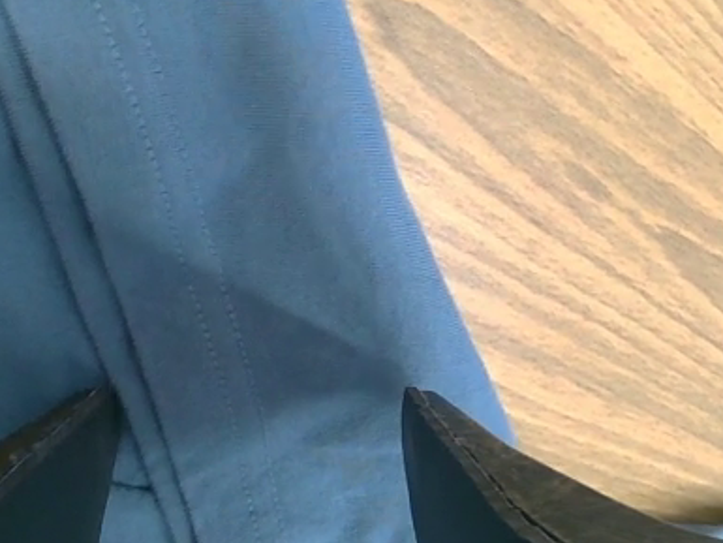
depth to the spot at pixel column 96, row 53: 13.0 centimetres
depth to the spot at pixel column 175, row 119: 14.0 centimetres
depth to the spot at pixel column 282, row 542: 17.3 centimetres
depth to the spot at pixel column 40, row 378: 13.9 centimetres
depth to the spot at pixel column 265, row 102: 14.7 centimetres
